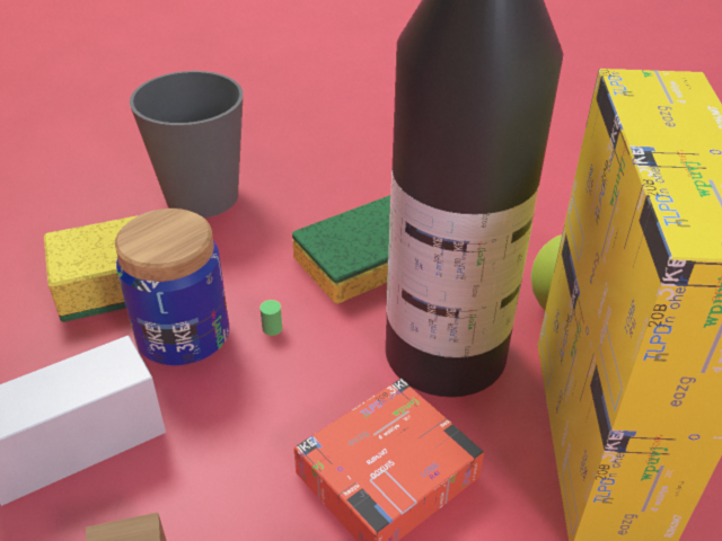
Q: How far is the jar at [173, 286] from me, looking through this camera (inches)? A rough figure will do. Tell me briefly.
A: 20 inches or so.
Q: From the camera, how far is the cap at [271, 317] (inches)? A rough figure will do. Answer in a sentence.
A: Its depth is about 22 inches.
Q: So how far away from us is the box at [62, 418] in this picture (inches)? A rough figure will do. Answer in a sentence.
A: The depth is 18 inches.
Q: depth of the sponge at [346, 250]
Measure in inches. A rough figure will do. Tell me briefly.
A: Estimated at 24 inches.
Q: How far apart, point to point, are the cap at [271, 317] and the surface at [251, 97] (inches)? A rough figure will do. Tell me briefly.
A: About 14 inches.
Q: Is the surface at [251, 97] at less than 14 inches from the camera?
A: No
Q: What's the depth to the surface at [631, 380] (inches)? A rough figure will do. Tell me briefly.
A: Somewhere near 14 inches.
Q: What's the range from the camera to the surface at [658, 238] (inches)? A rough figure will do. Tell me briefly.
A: Maybe 13 inches.
